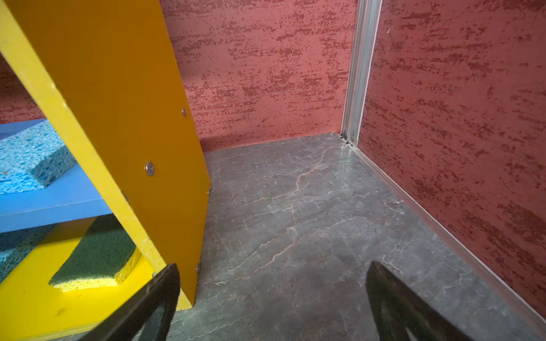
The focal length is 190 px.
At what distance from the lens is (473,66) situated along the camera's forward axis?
0.239 metres

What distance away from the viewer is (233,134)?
18.64 inches

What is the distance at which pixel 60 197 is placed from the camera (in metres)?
0.119

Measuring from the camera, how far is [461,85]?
25.4 centimetres

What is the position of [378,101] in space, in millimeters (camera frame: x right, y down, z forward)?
(238, -129, 416)

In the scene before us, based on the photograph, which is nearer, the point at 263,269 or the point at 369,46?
the point at 263,269

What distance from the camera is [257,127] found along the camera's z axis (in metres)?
0.477

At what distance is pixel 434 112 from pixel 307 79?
25.0 centimetres

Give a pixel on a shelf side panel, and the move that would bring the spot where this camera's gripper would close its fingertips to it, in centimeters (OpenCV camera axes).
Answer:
[118, 88], offset (-9.8, -9.8, 3.3)

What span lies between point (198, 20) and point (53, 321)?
432 millimetres

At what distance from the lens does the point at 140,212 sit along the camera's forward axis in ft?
0.431

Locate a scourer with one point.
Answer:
(97, 259)

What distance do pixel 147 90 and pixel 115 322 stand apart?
0.160 m

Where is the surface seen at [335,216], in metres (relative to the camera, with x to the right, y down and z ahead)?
(0.095, 0.069, 0.274)

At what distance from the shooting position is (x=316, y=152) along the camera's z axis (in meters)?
0.419

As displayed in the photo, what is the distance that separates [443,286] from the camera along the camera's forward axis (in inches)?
7.60

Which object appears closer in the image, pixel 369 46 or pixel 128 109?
pixel 128 109

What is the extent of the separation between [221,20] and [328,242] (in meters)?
0.398

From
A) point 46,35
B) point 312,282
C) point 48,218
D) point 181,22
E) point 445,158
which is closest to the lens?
point 46,35
